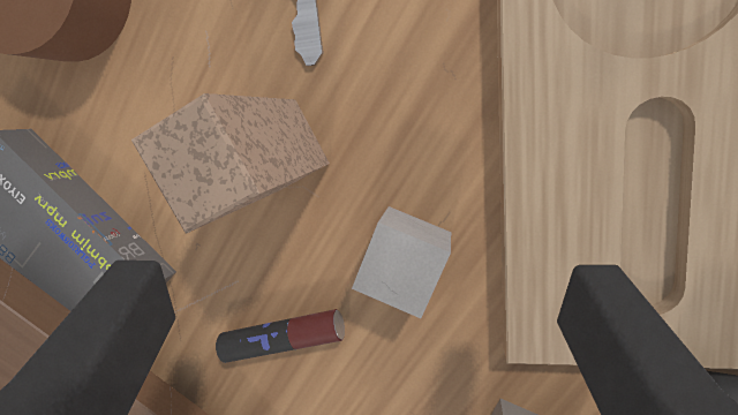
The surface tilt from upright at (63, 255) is 90°.
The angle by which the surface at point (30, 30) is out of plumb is 90°.
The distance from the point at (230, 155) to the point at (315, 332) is 76 mm.
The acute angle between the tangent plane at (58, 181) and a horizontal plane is 90°.
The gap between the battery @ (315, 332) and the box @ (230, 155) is 42 mm.
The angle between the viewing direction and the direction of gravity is 16°.
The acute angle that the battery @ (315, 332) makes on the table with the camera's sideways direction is 16°.
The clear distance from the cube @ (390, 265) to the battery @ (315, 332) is 18 mm.
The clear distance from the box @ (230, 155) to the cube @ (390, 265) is 23 mm.
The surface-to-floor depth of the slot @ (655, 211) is 6 mm.
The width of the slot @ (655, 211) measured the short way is 17 mm.
